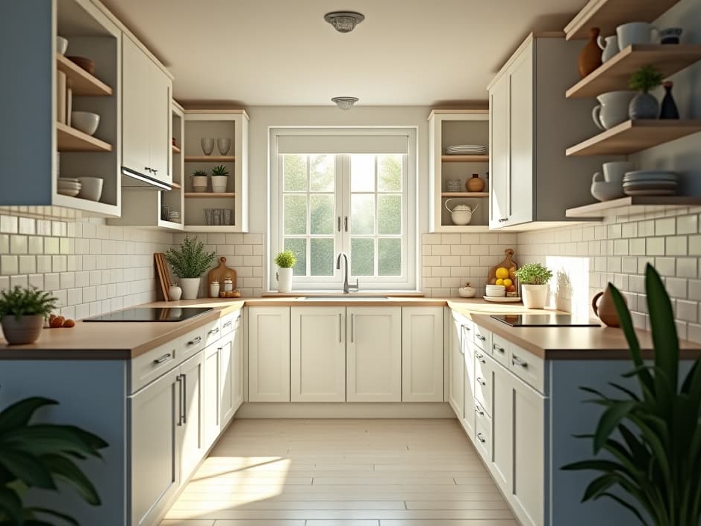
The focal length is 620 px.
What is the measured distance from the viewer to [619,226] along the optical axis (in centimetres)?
328

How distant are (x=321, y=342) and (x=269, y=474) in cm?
136

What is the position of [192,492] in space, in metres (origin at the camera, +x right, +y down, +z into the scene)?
(-0.87, 1.27, 3.43)

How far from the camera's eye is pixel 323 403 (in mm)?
4936

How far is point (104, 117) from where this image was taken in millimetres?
3158

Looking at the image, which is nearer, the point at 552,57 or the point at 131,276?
the point at 552,57

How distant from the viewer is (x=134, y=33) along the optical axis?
3.58 m

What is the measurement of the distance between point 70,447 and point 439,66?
11.0 feet

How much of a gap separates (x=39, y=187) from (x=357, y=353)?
9.57 ft

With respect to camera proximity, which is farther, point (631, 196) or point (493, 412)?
point (493, 412)

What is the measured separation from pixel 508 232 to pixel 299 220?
1844 millimetres

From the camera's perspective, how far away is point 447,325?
4901 mm

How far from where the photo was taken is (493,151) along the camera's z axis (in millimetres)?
4367

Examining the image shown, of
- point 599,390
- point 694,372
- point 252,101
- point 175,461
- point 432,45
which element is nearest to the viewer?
point 694,372

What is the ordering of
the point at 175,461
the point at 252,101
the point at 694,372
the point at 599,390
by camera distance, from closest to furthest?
1. the point at 694,372
2. the point at 599,390
3. the point at 175,461
4. the point at 252,101

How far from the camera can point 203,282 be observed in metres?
5.39

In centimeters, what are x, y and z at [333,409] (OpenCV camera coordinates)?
(-14, 116, 496)

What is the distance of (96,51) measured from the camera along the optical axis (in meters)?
3.17

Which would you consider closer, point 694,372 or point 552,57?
point 694,372

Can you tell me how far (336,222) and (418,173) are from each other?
0.85 metres

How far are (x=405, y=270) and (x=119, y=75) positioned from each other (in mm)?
3127

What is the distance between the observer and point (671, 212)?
8.87ft

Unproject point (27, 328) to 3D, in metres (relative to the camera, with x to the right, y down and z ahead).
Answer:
(-1.28, 0.26, 2.46)
